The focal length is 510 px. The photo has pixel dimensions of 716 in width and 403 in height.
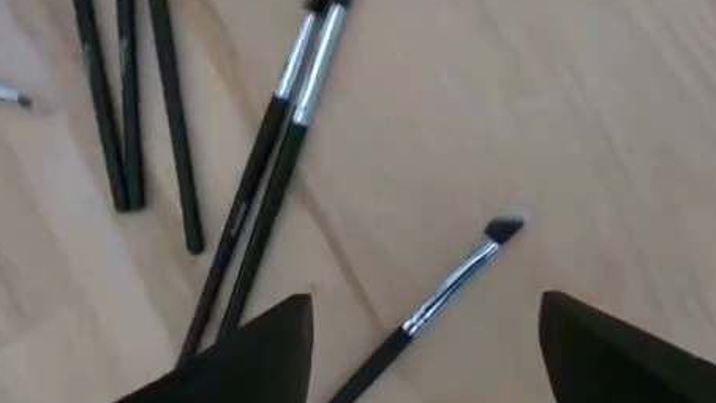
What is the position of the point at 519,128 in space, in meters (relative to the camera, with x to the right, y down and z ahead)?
(0.052, -0.023, 0.164)

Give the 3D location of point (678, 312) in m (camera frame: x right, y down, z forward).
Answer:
(0.100, 0.034, 0.154)

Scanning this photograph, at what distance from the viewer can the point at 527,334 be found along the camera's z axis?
162mm

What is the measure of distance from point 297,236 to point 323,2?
0.260ft

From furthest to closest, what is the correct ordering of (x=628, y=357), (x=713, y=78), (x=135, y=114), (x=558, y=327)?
(x=135, y=114) > (x=713, y=78) > (x=558, y=327) > (x=628, y=357)

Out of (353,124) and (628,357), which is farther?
(353,124)

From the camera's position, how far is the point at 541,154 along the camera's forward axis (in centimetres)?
16.3

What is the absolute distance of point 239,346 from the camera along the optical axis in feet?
0.253

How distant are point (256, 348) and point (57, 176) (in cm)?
15.6

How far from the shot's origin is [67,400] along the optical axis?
0.191m

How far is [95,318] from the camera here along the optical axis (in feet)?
0.623

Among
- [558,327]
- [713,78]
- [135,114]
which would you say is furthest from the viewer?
[135,114]

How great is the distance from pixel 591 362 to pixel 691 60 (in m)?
0.121

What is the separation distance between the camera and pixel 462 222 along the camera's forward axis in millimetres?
167

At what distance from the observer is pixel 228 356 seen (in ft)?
0.243

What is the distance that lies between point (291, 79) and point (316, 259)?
0.062 m

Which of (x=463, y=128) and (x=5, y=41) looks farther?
(x=5, y=41)

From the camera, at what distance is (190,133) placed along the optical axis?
185 mm

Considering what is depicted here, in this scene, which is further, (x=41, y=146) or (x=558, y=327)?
(x=41, y=146)

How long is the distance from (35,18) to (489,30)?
16.7cm

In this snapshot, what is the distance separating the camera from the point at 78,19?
0.190m

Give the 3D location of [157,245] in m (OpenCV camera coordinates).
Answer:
(-0.072, 0.016, 0.186)

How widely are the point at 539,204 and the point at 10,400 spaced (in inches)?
8.22
